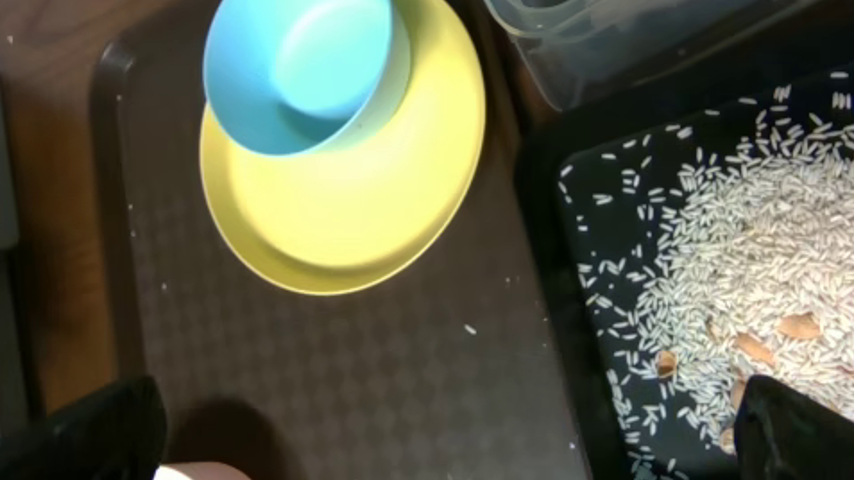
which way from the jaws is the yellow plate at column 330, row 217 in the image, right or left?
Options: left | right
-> left
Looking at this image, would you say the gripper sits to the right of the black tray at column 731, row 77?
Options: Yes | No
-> No
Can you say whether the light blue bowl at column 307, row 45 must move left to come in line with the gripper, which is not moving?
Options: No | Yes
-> No
